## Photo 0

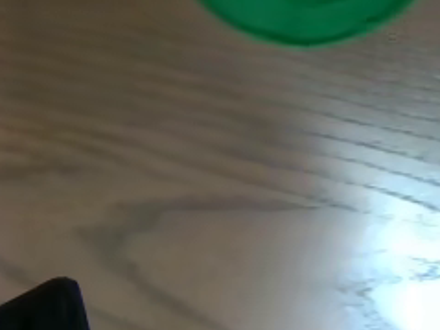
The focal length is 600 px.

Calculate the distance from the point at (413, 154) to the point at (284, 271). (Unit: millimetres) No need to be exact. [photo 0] 77 mm
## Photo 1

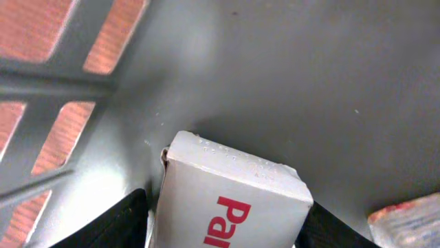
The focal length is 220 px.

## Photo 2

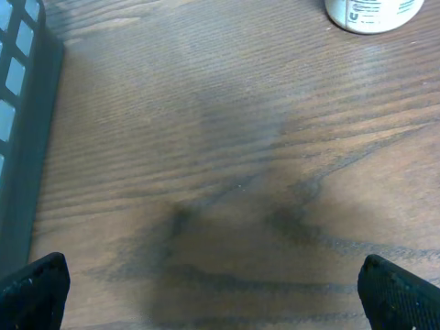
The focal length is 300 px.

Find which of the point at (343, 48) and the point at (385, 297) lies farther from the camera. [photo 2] The point at (343, 48)
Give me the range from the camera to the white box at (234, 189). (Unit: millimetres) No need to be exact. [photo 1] 69 mm
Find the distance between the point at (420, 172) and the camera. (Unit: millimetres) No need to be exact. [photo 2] 175 mm
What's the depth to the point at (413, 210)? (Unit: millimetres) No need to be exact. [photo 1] 92 mm
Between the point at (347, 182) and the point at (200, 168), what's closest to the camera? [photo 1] The point at (200, 168)
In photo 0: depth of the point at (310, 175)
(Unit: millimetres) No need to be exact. 234 mm
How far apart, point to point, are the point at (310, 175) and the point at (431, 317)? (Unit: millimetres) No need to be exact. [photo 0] 76 mm
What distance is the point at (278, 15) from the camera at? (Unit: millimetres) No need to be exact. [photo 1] 84 mm
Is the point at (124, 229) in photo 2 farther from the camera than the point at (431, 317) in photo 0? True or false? False
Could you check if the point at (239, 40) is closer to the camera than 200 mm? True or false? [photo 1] True
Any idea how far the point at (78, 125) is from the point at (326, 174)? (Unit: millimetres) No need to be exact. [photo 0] 107 mm
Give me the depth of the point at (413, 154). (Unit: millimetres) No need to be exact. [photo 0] 213 mm
